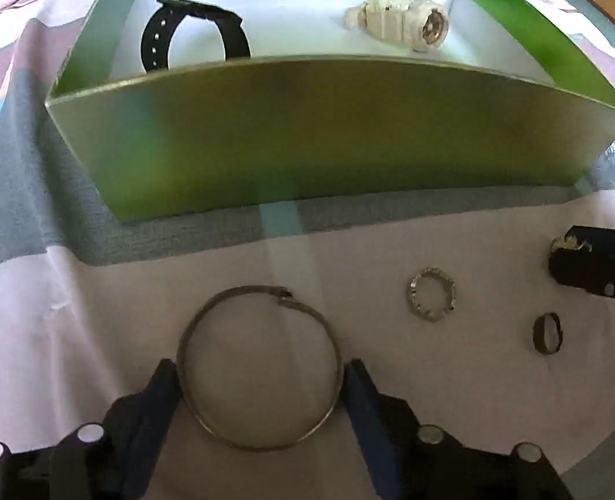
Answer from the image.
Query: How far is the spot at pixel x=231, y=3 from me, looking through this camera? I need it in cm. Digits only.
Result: 22.6
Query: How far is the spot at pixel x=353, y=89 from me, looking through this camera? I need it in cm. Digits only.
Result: 10.2
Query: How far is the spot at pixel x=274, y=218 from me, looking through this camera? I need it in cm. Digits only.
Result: 14.7
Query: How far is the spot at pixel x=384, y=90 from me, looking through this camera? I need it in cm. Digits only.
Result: 10.4
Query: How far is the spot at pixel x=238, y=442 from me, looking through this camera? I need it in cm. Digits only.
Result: 10.6
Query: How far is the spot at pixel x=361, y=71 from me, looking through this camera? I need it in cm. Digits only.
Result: 9.6
